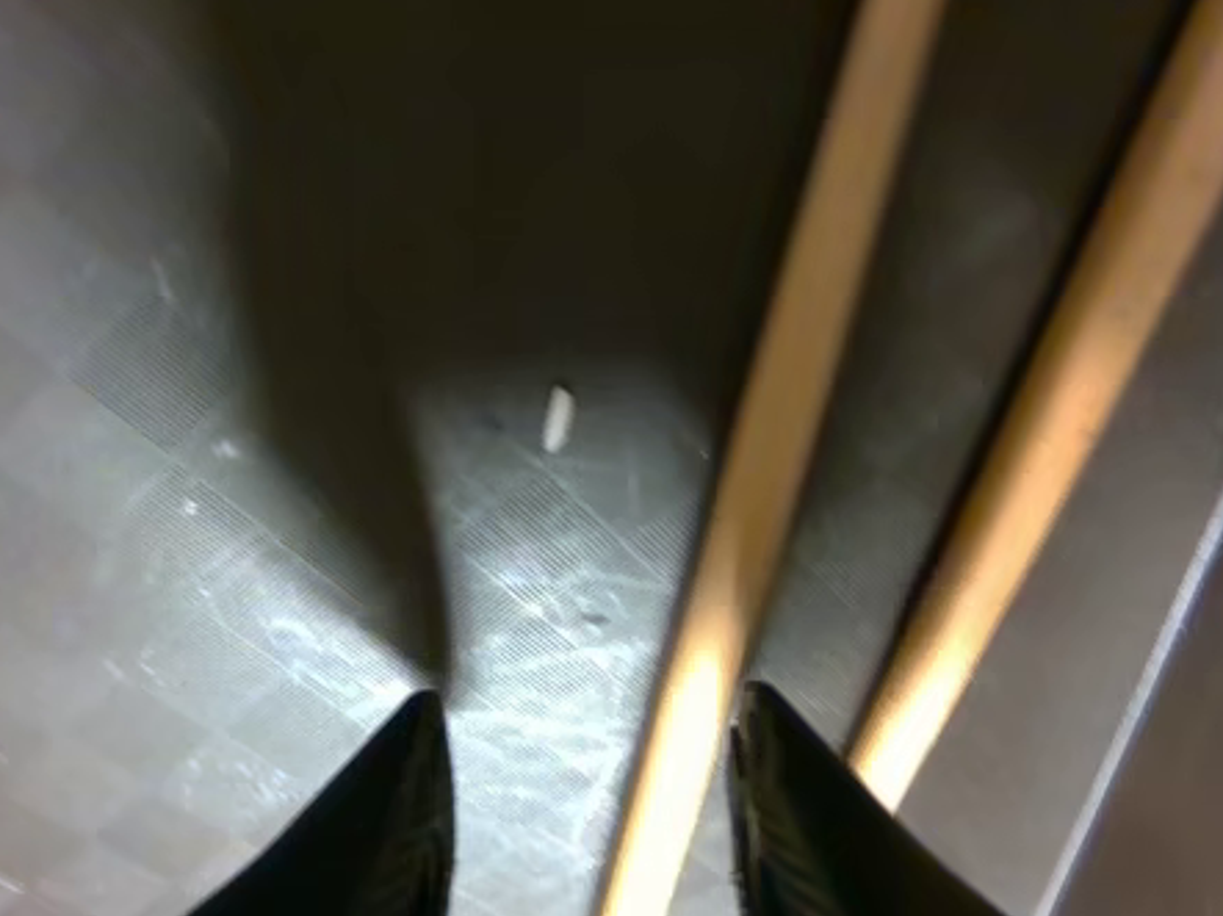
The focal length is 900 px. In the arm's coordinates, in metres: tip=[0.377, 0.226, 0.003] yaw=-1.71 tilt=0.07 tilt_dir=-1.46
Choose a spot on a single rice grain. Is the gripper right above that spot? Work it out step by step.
Single rice grain: pixel (560, 419)
Going straight down, the gripper lands at: (569, 701)
Gap right in the image ~ -0.001 m
Gap up in the image ~ 0.035 m
Image right, in the arm's axes = (cos(yaw), sin(yaw)) = (cos(-1.71), sin(-1.71)) = (-0.139, -0.990)
Image up, in the arm's axes = (-sin(yaw), cos(yaw)) = (0.990, -0.139)
Move = gap right * image right + gap up * image up = -0.001 * (-0.139, -0.990) + 0.035 * (0.990, -0.139) = (0.035, -0.004) m
Target = tip + move = (0.377, 0.226) + (0.035, -0.004) = (0.412, 0.222) m
Length of the move = sqrt(0.035**2 + (-0.004)**2) = 0.035 m
Lined up (within 0.02 m)? 0.035 >= 0.02, so no
